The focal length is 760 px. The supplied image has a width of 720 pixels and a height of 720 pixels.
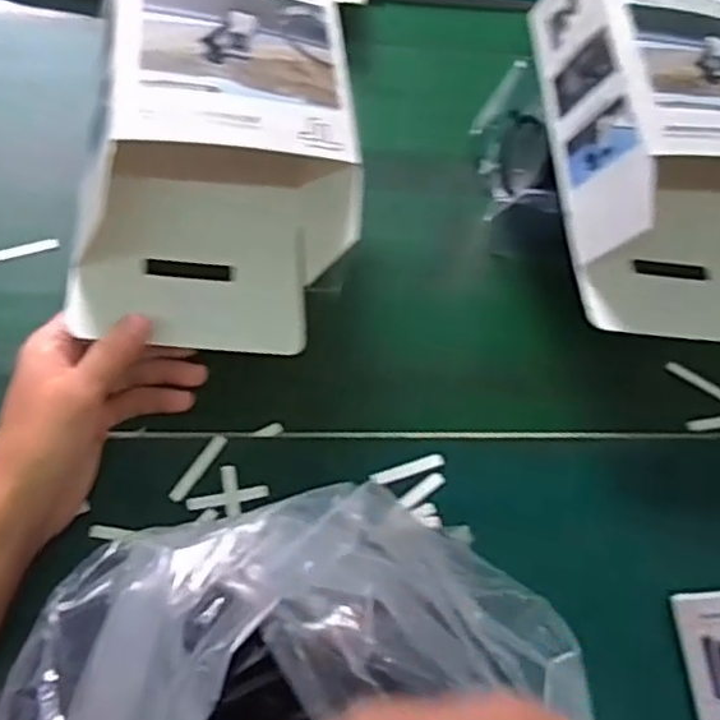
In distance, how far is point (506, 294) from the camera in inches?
23.26

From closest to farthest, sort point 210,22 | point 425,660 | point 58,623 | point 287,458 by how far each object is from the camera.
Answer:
point 58,623, point 425,660, point 210,22, point 287,458

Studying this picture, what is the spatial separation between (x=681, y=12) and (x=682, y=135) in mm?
107

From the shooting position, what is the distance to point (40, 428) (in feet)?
1.143

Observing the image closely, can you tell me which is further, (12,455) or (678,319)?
(678,319)

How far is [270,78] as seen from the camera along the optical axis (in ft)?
1.313

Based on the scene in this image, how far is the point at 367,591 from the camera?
365 millimetres

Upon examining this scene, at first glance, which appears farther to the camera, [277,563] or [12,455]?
[12,455]

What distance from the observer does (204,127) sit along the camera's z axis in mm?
370

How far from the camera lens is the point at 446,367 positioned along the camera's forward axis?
0.590 meters

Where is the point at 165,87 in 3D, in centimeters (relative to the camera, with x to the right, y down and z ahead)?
(-10.2, -14.3, 37.2)

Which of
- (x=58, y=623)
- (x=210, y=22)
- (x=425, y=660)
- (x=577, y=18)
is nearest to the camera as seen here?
(x=58, y=623)

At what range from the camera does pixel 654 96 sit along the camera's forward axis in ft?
1.566

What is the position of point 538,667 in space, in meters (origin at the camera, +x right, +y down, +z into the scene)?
(0.073, 0.132, 0.363)

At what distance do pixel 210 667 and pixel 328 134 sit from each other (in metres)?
0.269

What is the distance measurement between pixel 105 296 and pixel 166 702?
217mm

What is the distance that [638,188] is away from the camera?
18.54 inches

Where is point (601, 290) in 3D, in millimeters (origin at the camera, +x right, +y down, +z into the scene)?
(147, -47, 511)

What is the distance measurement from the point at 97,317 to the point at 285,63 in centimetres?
17.7

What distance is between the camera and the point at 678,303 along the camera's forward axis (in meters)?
0.523

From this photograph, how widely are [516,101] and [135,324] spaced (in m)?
0.353

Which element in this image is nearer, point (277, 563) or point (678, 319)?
point (277, 563)

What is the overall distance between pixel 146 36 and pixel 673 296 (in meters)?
0.365
